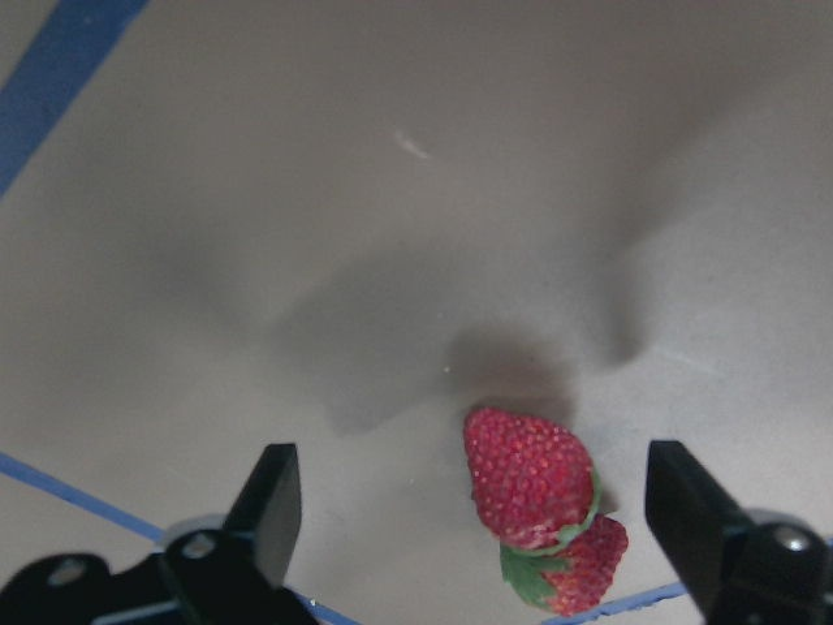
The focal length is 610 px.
The Euclidean distance from the gripper fingertips to the strawberry seen at (534, 481) is 2.2 centimetres.
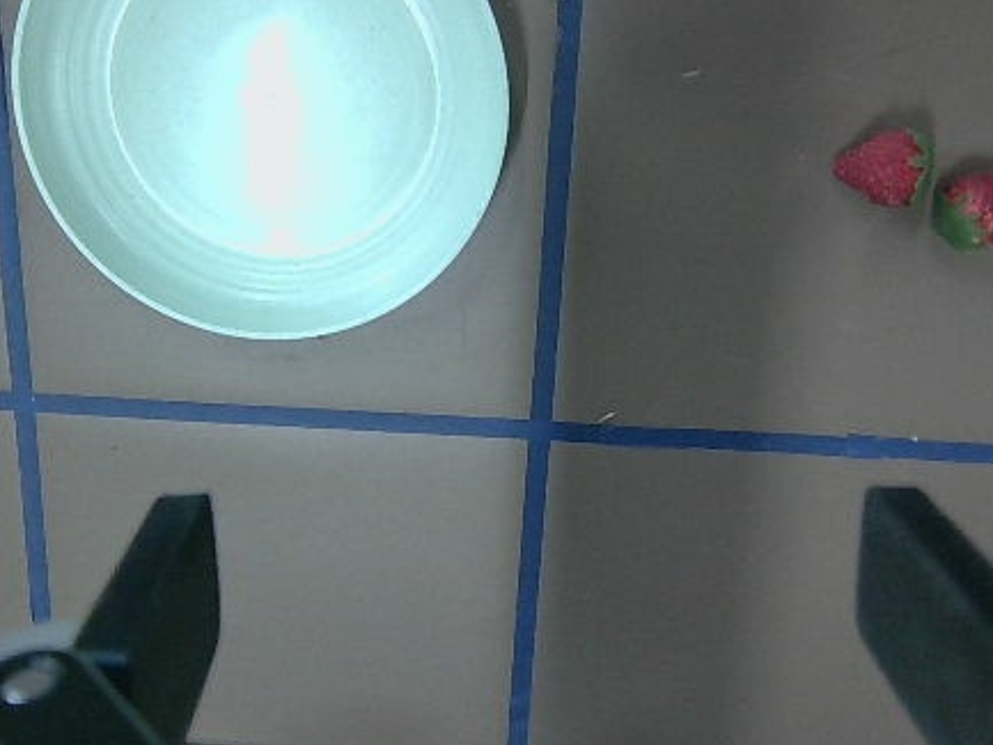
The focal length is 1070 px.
The Euclidean distance from the gripper fingertips to the strawberry seen at (890, 163) is 30.7 centimetres.
